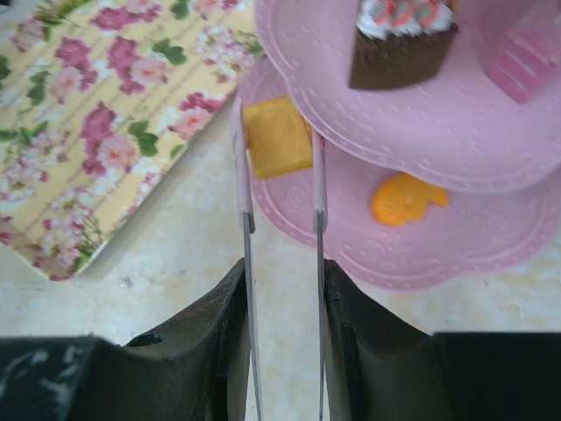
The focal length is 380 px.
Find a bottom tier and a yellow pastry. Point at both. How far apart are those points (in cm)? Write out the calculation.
Bottom tier: pixel (474, 236), depth ≈ 27.1 cm
Yellow pastry: pixel (405, 195), depth ≈ 27.2 cm
Gap in the image plane ≈ 5.8 cm
Depth gap = 27.2 − 27.1 = 0.1 cm
Total distance = √(gap in the image plane² + depth gap²) = √(5.8² + 0.1²) = 5.8 cm
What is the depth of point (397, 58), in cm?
17.5
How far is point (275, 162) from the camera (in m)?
0.16
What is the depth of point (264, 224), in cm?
29.3
